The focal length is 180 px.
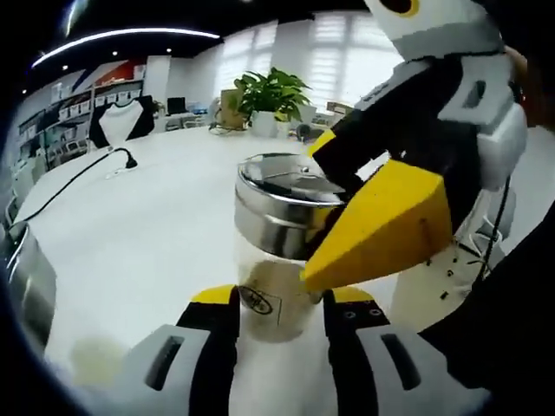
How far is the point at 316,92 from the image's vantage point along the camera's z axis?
83.30 inches

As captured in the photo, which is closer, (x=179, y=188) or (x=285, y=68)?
(x=179, y=188)

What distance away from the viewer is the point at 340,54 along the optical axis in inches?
66.46

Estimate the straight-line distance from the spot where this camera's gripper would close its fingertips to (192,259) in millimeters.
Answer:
102

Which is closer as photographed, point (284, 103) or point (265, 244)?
point (265, 244)

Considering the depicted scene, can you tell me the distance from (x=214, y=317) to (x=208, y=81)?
15.342ft

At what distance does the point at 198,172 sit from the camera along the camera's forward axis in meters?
0.370

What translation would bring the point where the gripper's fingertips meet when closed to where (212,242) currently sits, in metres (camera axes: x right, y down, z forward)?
(-0.079, -0.009, 0.072)

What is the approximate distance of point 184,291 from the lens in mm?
134

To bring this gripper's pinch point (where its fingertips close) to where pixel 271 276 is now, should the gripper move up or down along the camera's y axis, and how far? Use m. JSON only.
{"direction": "up", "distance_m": 0.020}

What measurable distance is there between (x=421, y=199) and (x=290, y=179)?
0.049m

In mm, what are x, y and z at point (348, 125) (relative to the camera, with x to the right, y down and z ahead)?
(36, -46, 91)

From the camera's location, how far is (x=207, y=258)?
0.174 meters

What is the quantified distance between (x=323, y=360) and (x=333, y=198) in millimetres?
123

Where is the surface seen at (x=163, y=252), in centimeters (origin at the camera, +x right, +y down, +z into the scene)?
(-13.3, 5.1, 16.6)

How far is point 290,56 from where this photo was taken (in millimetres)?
2079

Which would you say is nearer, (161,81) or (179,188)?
(179,188)

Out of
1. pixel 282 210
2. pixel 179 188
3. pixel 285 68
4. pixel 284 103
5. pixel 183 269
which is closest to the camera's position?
pixel 282 210

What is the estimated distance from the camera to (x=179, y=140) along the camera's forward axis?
65.9 cm

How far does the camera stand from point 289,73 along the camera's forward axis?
2.207m

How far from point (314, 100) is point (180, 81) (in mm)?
3822

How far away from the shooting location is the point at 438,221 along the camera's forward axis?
1.25 inches

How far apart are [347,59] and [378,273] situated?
264.5 cm

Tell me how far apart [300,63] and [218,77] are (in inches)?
82.20

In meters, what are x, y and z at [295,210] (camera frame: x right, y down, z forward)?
(0.004, 0.001, 0.061)

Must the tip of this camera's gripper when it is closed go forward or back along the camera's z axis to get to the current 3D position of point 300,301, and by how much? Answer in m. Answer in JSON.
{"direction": "back", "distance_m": 0.040}

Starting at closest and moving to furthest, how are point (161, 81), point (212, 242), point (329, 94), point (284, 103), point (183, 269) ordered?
1. point (183, 269)
2. point (212, 242)
3. point (284, 103)
4. point (329, 94)
5. point (161, 81)
